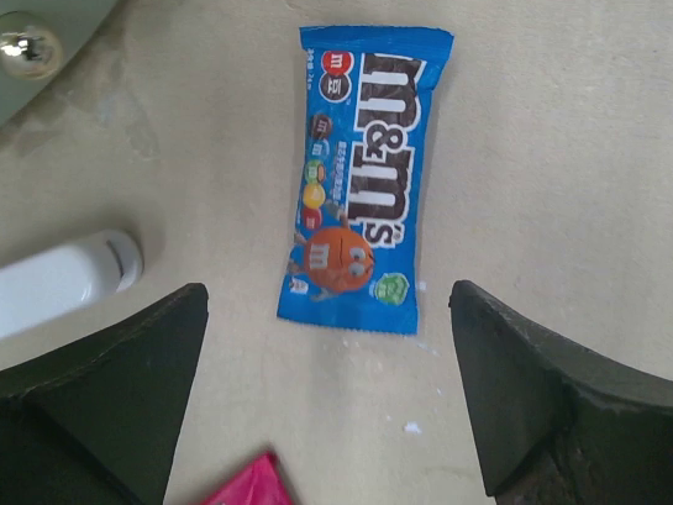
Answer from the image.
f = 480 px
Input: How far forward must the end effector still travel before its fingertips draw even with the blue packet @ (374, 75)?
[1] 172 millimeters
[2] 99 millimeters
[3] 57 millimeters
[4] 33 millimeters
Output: 2
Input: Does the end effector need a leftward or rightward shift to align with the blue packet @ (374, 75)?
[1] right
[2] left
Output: 1
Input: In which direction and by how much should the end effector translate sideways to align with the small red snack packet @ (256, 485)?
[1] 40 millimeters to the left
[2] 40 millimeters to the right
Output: 1
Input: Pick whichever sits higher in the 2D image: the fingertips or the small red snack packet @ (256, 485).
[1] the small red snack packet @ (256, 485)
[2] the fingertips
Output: 2
